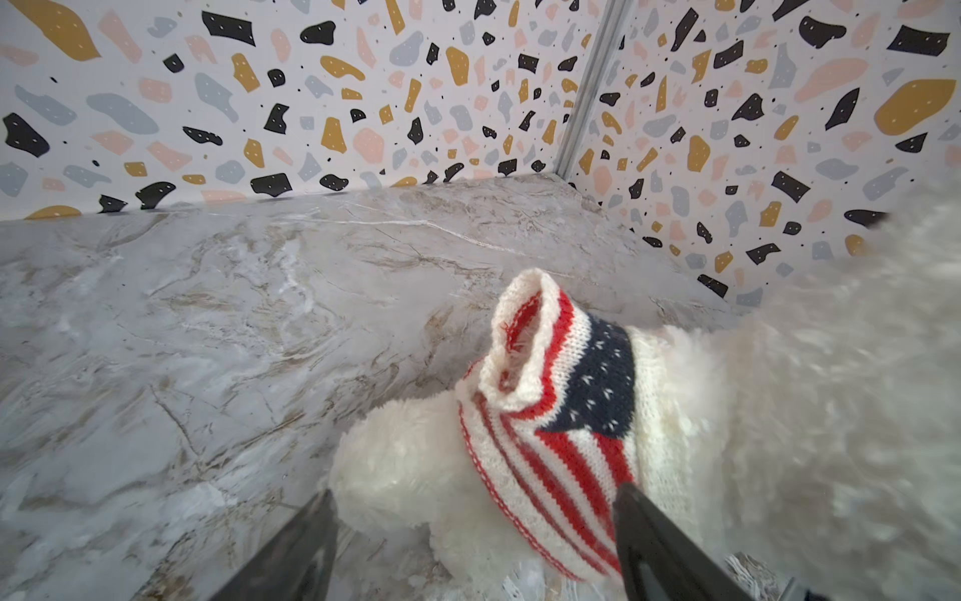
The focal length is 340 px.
Question: What would it take, sideways and vertically, for the arm to point at the striped knit at (545, 397)?
A) 28 mm right and 5 mm up
B) 28 mm left and 5 mm up
Answer: A

Question: How far the fingers are from the teddy bear at (662, 411)?
A) 154 mm
B) 87 mm
Answer: B

Question: From the tips of the fingers, how far forward along the approach axis is the striped knit at (545, 397)?
A) 40 mm
B) 57 mm
Answer: A

